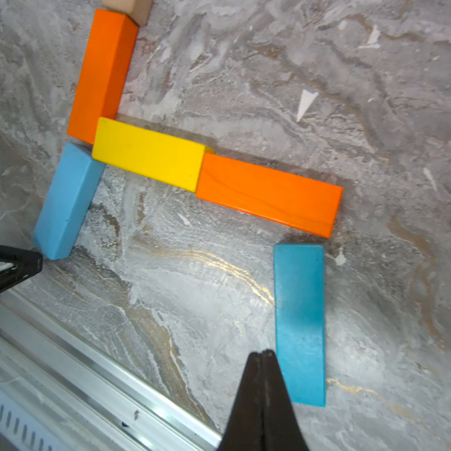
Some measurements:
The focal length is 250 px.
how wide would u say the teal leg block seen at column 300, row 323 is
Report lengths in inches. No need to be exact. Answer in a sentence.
The span of the teal leg block seen at column 300, row 323 from edge to edge is 1 inch.
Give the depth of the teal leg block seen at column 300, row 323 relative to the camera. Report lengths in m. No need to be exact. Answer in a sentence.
In this image, the depth of the teal leg block seen at column 300, row 323 is roughly 0.15 metres.
